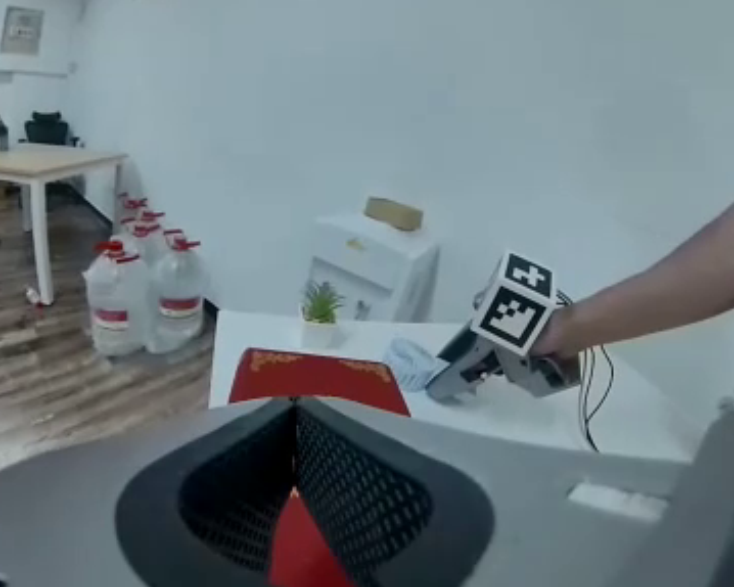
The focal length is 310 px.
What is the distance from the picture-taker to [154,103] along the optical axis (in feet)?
4.66

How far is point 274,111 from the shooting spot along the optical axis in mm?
1085

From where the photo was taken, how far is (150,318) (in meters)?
1.25

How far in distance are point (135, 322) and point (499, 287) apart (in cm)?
144.3

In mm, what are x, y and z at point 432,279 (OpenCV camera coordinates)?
(214, -44, 1029)

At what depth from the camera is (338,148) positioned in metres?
1.02

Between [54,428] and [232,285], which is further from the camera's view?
[232,285]

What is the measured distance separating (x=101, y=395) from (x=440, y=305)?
1347 millimetres

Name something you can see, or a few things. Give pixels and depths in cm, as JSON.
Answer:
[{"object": "red book", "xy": [319, 379], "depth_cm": 32.8}]

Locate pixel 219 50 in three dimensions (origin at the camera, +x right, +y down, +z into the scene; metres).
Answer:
(-0.675, -1.184, 1.100)

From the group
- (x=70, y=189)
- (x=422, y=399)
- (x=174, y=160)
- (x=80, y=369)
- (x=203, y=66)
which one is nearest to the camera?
(x=422, y=399)

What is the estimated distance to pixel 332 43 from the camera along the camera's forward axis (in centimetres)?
90.0

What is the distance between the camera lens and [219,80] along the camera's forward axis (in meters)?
1.15

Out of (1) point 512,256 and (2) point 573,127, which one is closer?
(1) point 512,256

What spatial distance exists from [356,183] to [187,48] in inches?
53.02

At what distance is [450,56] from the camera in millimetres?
778

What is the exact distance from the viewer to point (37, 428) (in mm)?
706

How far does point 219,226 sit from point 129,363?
31.57 inches
